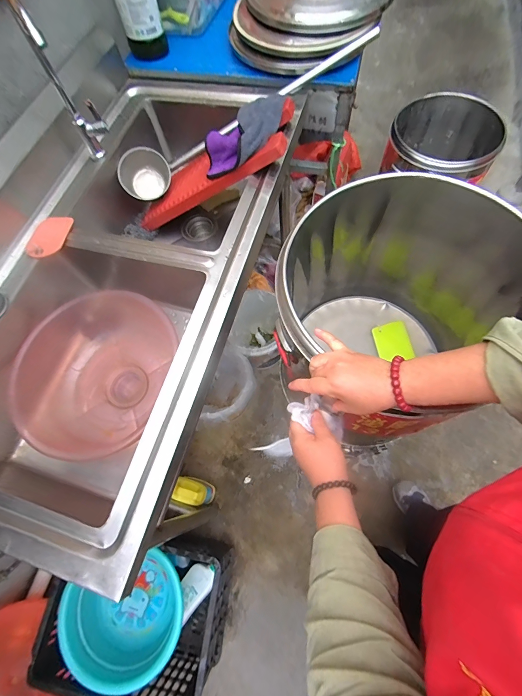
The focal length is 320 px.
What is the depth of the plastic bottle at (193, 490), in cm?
111.5
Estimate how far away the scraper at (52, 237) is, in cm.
74.1
